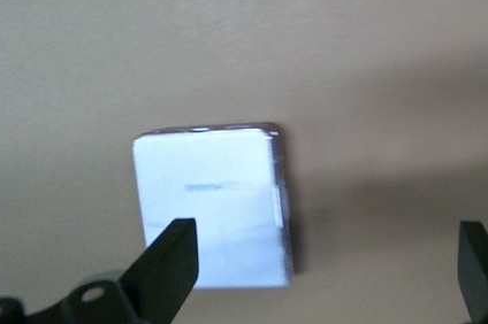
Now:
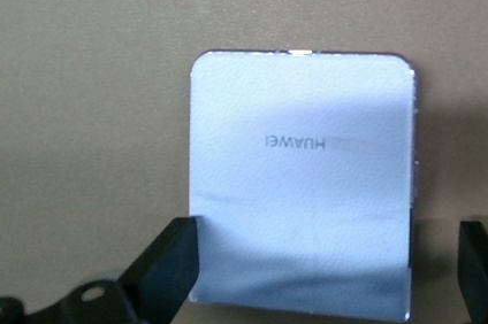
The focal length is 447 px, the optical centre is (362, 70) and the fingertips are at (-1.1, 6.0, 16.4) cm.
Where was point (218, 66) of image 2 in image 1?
[149, 144]
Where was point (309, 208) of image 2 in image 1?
[217, 226]
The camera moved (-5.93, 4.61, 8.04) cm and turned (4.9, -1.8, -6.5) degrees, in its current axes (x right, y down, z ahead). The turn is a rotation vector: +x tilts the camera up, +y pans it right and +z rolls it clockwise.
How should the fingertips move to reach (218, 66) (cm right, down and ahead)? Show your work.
Same point in image 1: (149, 144)
Lens distortion: small
Without the rotation = (149, 144) rotated by (-4.9, 1.8, 6.5) degrees = (154, 158)
Parallax in y = 158 - 66 = 92 px
Pixels from centre = 158 - 70 = 88 px
Depth = (focal length * move down - pixels from centre * move ahead) / parallax = (447 * 4.61 - 88 * 8.04) / 92 = (2060.67 - 707.52) / 92 = 1353.15 / 92 = 14.7 cm
Right of the camera = (x - centre x) * depth / focal length = (218 - 362) * 14.7 / 447 = -4.7 cm
Down from the camera = (y - centre y) * depth / focal length = (66 - 70) * 14.7 / 447 = -0.1 cm
Offset = (right, down, depth) - fingertips = (-4.7, -0.1, 14.7) - (-1.1, 6.0, 16.4) = (-3.6, -6.1, -1.7) cm
Between the fingers? no
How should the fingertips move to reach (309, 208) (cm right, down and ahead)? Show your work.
Same point in image 1: (217, 226)
Lens distortion: small
Without the rotation = (217, 226) rotated by (-4.9, 1.8, 6.5) degrees = (209, 251)
Parallax in x = 209 - 309 = -100 px
Pixels from centre = 209 - 362 = -153 px
Depth = (focal length * move right - pixels from centre * move ahead) / parallax = (447 * (-5.93) - (-153) * 8.04) / (-100) = (-2650.71 - (-1230.12)) / (-100) = -1420.59 / (-100) = 14.2 cm
Right of the camera = (x - centre x) * depth / focal length = (309 - 362) * 14.2 / 447 = -1.7 cm
Down from the camera = (y - centre y) * depth / focal length = (208 - 70) * 14.2 / 447 = 4.4 cm
Offset = (right, down, depth) - fingertips = (-1.7, 4.4, 14.2) - (-1.1, 6.0, 16.4) = (-0.6, -1.6, -2.2) cm
Between the fingers? no
